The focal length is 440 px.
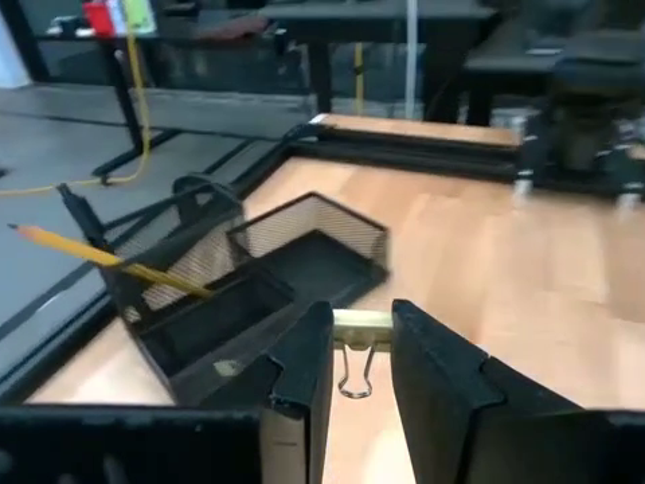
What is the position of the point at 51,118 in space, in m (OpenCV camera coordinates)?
(-2.191, -0.995, 3.499)

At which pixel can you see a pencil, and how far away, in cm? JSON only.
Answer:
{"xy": [110, 256], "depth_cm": 26.6}

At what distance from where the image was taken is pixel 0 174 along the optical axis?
104.91 inches

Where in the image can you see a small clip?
[354,352]

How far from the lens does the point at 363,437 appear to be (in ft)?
0.884

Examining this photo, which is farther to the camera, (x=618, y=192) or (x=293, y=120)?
(x=293, y=120)

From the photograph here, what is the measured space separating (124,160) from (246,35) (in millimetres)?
1391

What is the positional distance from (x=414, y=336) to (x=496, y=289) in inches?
12.54

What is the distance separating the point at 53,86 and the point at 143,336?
16.196ft

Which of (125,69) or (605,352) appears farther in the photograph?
(125,69)

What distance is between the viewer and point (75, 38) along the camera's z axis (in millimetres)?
2087

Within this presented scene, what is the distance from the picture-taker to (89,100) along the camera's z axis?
3.812 metres

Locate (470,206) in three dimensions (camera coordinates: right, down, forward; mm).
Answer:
(165, -40, 483)

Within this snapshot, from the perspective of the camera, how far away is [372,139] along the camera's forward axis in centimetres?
61.6

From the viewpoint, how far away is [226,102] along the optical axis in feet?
11.570

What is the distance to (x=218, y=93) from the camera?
3689 mm

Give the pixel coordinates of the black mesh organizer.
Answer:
[272,274]

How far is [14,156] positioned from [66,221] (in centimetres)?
118.5

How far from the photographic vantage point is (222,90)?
3.670 metres

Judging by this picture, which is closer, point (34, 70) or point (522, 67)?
point (522, 67)
